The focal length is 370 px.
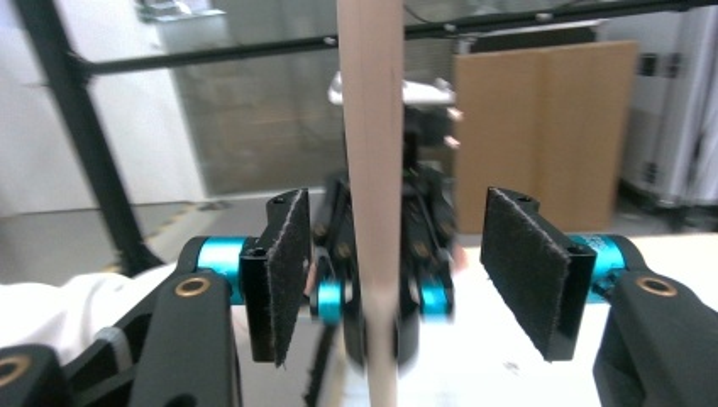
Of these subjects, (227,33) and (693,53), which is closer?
(693,53)

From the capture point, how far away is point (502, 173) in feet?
5.37

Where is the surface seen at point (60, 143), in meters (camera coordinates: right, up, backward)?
(-2.168, 0.431, -2.648)

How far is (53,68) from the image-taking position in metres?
1.01

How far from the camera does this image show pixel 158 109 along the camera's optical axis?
243.8cm

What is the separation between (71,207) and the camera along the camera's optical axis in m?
2.85

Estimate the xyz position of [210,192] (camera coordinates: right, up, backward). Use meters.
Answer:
(-1.068, 0.074, -2.650)

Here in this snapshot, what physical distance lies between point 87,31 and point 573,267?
2.97m

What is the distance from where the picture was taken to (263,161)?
2.53 metres

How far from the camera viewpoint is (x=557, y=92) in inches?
59.09

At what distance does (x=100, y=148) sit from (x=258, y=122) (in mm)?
1332

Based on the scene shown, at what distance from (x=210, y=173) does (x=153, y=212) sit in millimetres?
515

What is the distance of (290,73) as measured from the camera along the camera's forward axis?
229.3cm

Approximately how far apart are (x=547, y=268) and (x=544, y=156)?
1.72 metres

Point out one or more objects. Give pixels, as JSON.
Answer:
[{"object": "handle", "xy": [370, 170]}]

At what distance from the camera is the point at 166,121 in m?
2.46

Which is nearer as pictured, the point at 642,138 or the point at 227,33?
the point at 642,138
